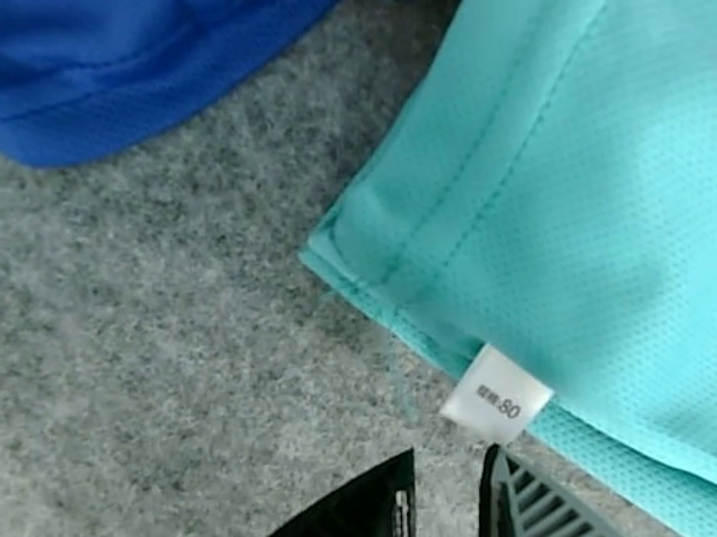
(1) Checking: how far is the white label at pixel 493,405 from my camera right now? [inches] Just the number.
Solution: 5.1
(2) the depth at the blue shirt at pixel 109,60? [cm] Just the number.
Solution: 11.6
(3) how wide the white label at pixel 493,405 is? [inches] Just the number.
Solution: 0.6
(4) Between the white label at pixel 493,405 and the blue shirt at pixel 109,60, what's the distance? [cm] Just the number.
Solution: 8.8
